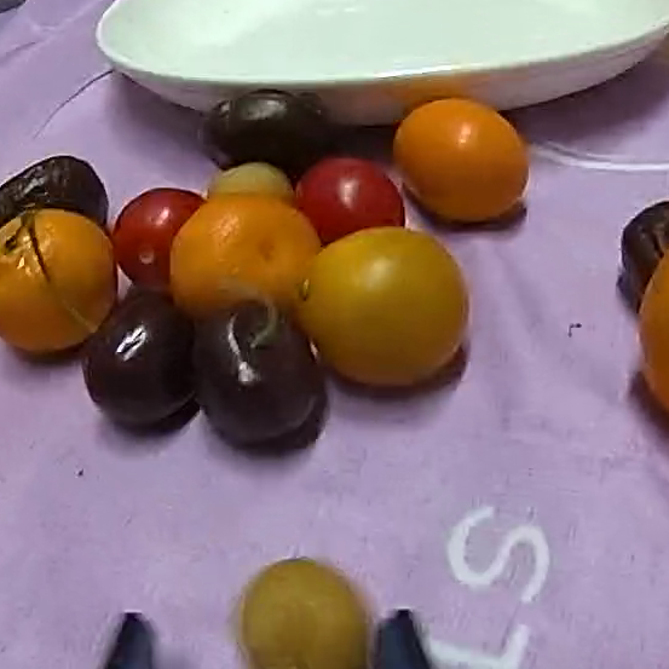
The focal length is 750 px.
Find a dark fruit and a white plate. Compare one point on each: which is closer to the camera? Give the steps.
Dark fruit: at (139, 362), depth ≈ 16.7 cm
White plate: at (381, 12), depth ≈ 30.1 cm
Depths: 16.7 < 30.1
Closer to the camera: dark fruit
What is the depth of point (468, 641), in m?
0.129
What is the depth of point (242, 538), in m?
0.155
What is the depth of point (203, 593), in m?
0.149
